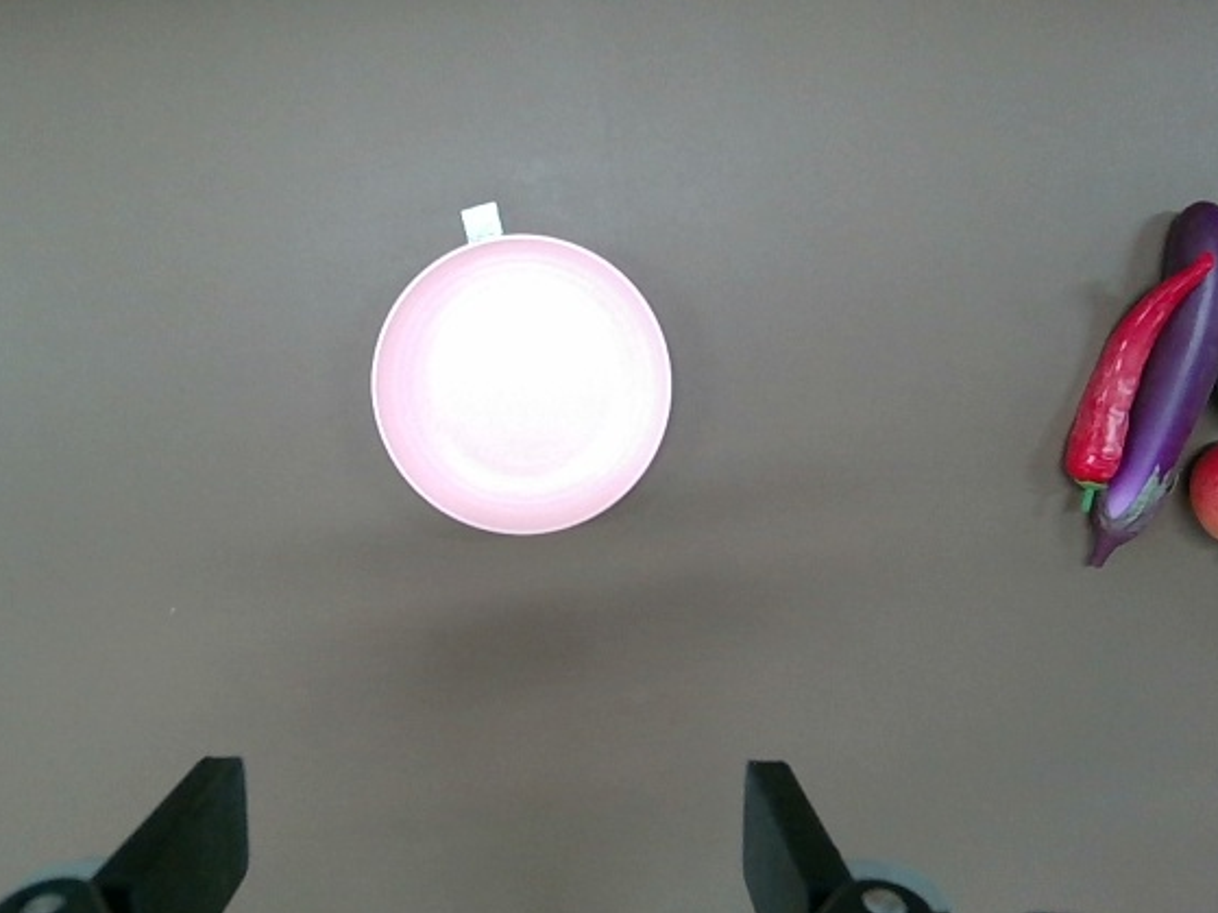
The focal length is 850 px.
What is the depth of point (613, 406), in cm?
57.7
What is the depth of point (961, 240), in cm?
56.9
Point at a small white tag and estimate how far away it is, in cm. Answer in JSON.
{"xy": [482, 221], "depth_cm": 56.6}
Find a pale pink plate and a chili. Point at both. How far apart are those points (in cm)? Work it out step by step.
Pale pink plate: pixel (521, 384), depth ~ 57.9 cm
Chili: pixel (1129, 373), depth ~ 55.6 cm
Gap across the image ~ 40.4 cm
Depth gap = 57.9 - 55.6 = 2.3 cm
Distance = sqrt(gap across the image**2 + depth gap**2) = sqrt(40.4**2 + 2.3**2) = 40.5 cm
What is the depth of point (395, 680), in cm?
61.3
